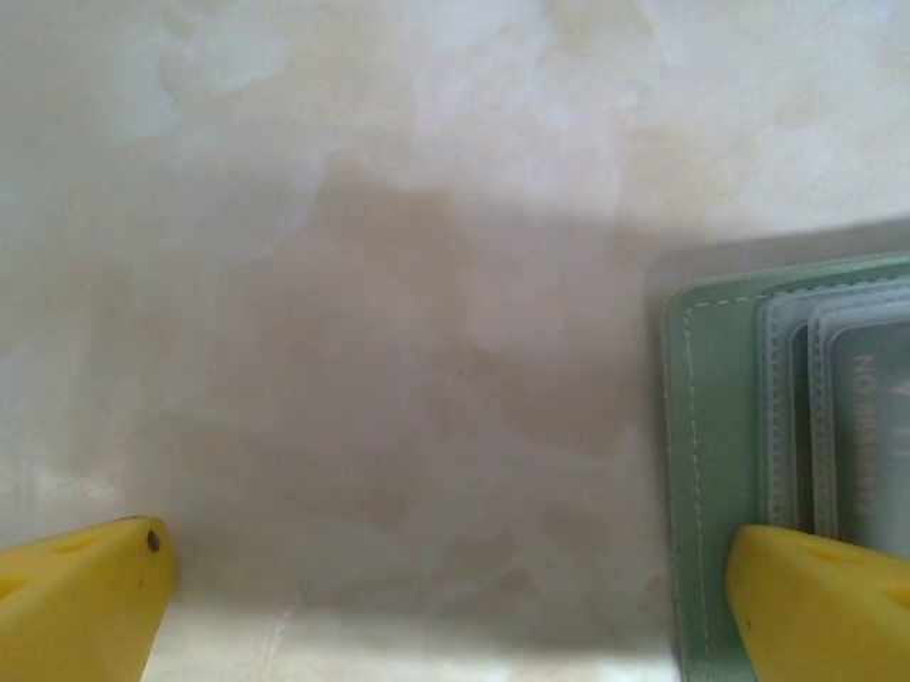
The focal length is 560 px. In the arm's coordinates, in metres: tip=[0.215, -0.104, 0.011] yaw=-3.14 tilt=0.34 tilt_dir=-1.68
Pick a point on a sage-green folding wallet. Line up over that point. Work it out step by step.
Sage-green folding wallet: pixel (715, 401)
Where the gripper would land: (449, 540)
Gap right in the image: about 0.044 m
Gap up in the image: about 0.026 m
Image right, in the arm's axes = (cos(yaw), sin(yaw)) = (cos(-3.14), sin(-3.14)) = (-1.000, -0.002)
Image up, in the arm's axes = (-sin(yaw), cos(yaw)) = (0.002, -1.000)
Move = gap right * image right + gap up * image up = 0.044 * (-1.000, -0.002) + 0.026 * (0.002, -1.000) = (-0.044, -0.026) m
Target = tip + move = (0.215, -0.104) + (-0.044, -0.026) = (0.171, -0.130) m
Length of the move = sqrt((-0.044)^2 + (-0.026)^2) = 0.051 m
Already lined up (within 0.02 m)? 0.051 >= 0.02, so no
